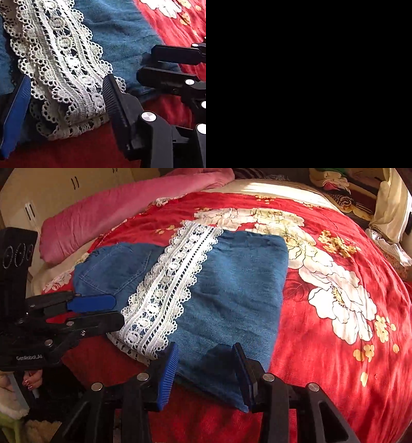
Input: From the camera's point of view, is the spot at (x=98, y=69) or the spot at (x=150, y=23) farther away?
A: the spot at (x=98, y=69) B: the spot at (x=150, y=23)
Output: B
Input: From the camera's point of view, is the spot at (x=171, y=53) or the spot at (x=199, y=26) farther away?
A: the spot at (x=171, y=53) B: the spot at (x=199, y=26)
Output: B
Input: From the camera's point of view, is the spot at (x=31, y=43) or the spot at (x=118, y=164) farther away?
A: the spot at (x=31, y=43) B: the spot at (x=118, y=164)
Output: B
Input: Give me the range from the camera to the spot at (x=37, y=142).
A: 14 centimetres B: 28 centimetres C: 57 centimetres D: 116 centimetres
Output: A
